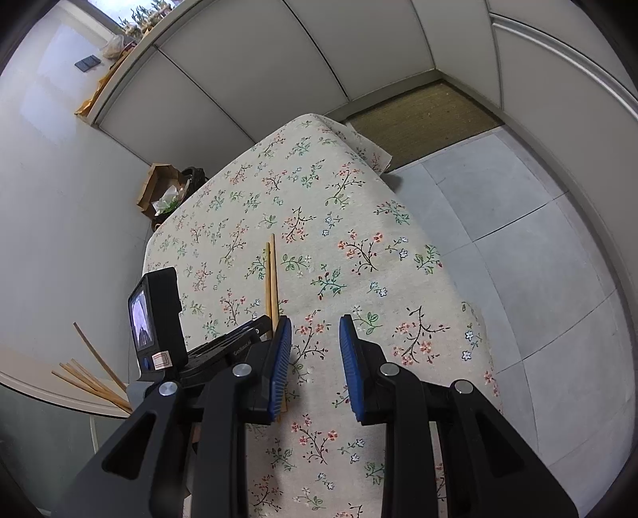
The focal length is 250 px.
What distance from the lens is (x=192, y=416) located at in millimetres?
64

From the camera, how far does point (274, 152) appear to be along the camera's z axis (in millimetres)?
434

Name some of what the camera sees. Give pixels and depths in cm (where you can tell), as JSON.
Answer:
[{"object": "chopsticks", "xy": [271, 275], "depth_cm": 32.4}, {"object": "cardboard box", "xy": [160, 191]}]

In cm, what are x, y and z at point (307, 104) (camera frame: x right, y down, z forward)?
(-2.7, -59.5, 78.1)

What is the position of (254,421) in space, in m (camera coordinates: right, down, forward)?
(-0.019, 0.051, 0.066)

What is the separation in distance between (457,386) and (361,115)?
103.2 cm

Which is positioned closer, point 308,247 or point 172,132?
point 308,247

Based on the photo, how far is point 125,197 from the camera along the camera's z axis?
670 mm

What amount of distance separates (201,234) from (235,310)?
209mm

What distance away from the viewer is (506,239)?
45.0 cm

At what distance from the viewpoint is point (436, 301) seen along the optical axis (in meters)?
0.209

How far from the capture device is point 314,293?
0.285 metres

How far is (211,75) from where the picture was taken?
59.0cm

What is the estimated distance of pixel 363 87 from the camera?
742 millimetres

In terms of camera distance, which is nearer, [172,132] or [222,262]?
[222,262]

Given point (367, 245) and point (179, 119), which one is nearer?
point (367, 245)

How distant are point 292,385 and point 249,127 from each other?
2.938ft

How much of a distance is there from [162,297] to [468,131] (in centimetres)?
88.4
